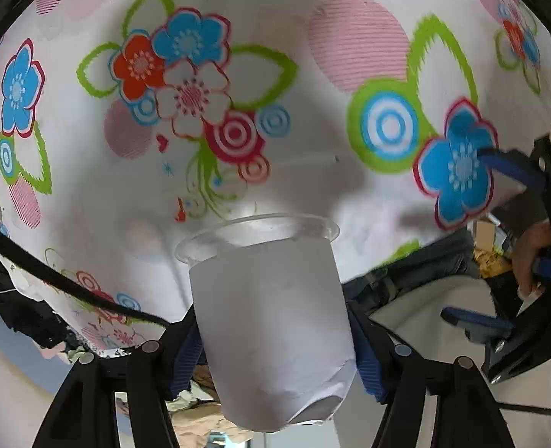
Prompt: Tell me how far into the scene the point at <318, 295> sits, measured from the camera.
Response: ~7.8 centimeters

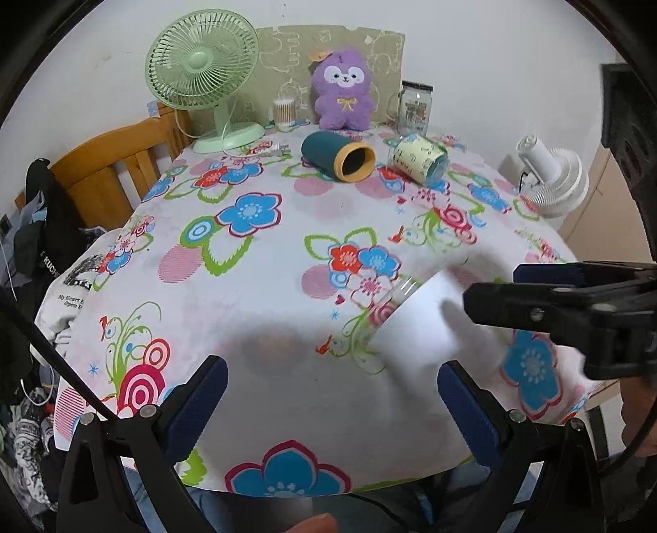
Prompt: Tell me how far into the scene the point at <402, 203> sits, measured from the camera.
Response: ~30.8 centimeters

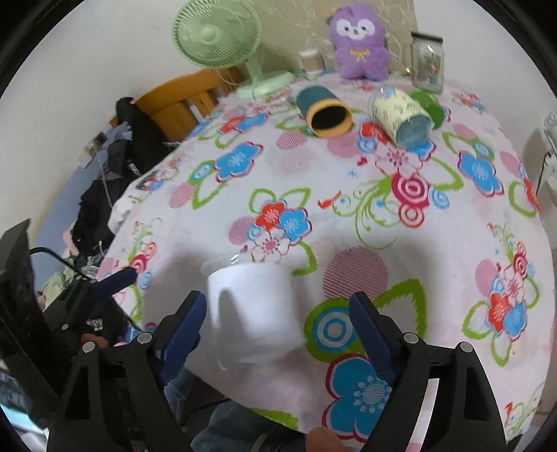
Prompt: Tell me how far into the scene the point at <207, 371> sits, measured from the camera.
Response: ~17.3 centimeters

